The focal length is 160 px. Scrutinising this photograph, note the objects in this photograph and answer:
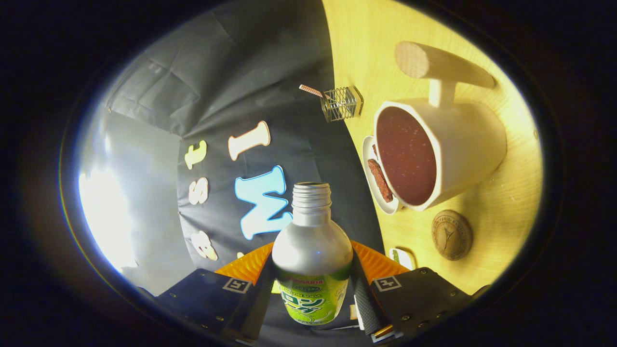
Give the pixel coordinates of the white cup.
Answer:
(462, 144)

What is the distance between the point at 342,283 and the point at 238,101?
1011 mm

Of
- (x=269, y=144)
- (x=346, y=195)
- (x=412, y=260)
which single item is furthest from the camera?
(x=269, y=144)

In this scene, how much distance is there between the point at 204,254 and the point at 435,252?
1130 mm

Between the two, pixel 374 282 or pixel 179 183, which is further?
pixel 179 183

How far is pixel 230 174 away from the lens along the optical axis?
757 mm

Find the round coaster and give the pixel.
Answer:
(451, 234)

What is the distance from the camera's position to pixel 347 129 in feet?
2.16

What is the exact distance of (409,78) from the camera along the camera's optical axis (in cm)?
14.5

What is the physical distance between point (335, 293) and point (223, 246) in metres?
0.85

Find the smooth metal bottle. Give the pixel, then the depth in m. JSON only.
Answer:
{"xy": [312, 250], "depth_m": 0.093}

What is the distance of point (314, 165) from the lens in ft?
2.16

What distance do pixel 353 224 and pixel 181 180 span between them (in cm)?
121.2

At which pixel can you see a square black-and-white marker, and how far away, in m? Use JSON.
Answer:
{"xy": [236, 285], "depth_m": 0.060}

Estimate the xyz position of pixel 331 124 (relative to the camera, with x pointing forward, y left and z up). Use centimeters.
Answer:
(67.9, -8.3, 28.9)

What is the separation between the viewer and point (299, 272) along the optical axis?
8.9 cm

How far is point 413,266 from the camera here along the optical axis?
0.23 meters

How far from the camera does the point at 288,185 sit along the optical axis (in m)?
0.67

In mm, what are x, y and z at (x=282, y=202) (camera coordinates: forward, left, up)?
(658, 134, -110)

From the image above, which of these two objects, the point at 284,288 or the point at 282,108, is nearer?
the point at 284,288

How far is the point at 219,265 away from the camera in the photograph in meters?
0.68
